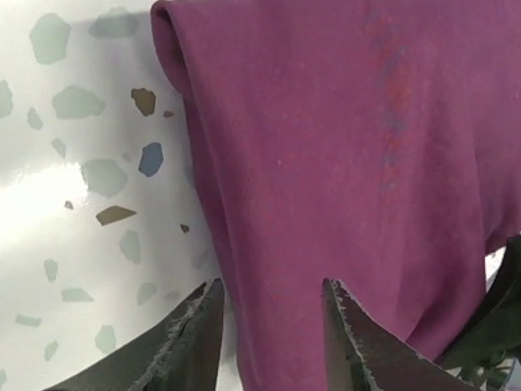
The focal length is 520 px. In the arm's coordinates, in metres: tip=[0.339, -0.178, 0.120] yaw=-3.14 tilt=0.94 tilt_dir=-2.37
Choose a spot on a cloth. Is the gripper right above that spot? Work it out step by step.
Cloth: pixel (374, 141)
Spot straight below the gripper: (101, 210)
Offset right in the picture ≈ 0.104 m
Offset up in the picture ≈ 0.027 m
Picture right, in the arm's axes = (cos(yaw), sin(yaw)) = (cos(-3.14), sin(-3.14)) = (-1.000, -0.002)
Picture up, in the arm's axes = (-sin(yaw), cos(yaw)) = (0.002, -1.000)
Move = offset right × picture right + offset up × picture up = 0.104 × (-1.000, -0.002) + 0.027 × (0.002, -1.000) = (-0.104, -0.027) m
New position = tip + move = (0.339, -0.178) + (-0.104, -0.027) = (0.235, -0.205) m
Distance to move = √((-0.104)² + (-0.027)²) = 0.107 m
Lined up (within 0.02 m)? 0.107 ≥ 0.02, so no
